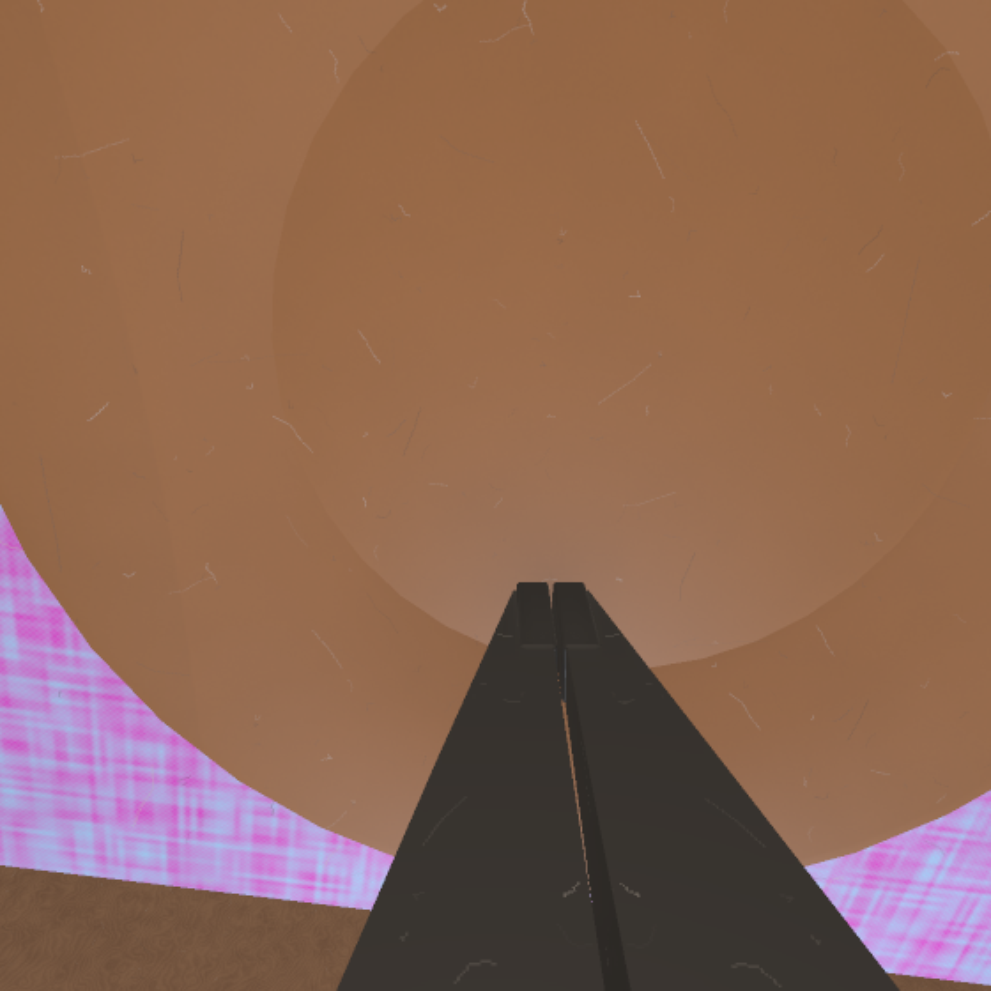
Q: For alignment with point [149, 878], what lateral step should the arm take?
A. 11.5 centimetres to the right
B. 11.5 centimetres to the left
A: B
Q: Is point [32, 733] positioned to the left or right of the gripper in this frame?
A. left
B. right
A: A
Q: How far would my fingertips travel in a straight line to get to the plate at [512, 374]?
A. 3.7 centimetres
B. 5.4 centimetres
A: B
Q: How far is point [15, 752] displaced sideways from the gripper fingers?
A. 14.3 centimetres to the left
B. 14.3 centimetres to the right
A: A
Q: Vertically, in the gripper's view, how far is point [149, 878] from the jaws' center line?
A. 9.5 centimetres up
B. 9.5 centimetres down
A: B
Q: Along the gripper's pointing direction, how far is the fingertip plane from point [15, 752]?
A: 0.7 centimetres
